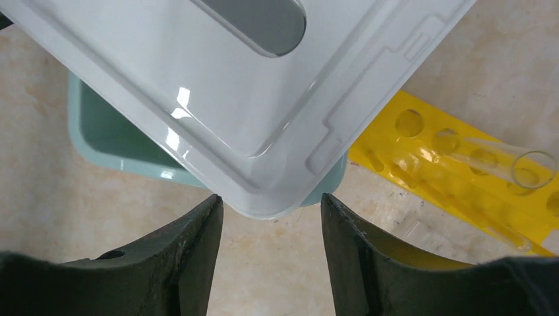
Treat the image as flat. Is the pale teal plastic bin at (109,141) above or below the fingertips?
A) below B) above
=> B
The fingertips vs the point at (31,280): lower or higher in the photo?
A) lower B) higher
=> B
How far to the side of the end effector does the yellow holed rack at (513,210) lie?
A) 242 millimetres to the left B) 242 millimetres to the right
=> B
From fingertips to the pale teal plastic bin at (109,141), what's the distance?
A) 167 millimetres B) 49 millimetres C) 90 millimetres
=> A
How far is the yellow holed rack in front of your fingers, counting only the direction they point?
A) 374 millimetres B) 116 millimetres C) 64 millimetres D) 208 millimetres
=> C
